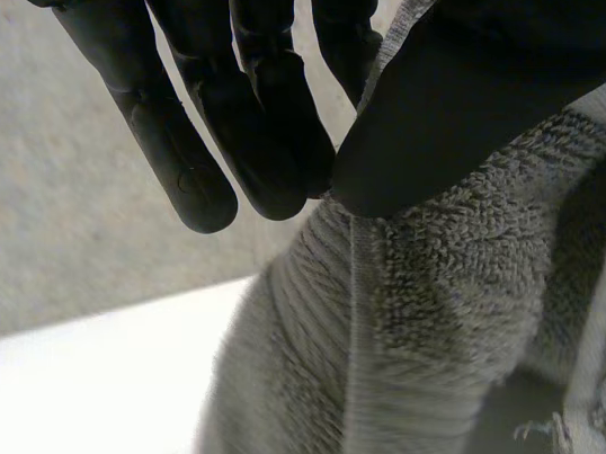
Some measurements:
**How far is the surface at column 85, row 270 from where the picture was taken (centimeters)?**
About 59.0 centimetres.

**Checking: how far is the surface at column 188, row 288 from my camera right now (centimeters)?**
About 63.2 centimetres.

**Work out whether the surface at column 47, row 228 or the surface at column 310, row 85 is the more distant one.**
The surface at column 310, row 85.

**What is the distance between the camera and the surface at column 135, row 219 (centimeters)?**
About 60.3 centimetres.

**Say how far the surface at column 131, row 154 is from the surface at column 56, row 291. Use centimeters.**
About 19.9 centimetres.

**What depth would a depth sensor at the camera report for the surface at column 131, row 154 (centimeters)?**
About 59.3 centimetres.

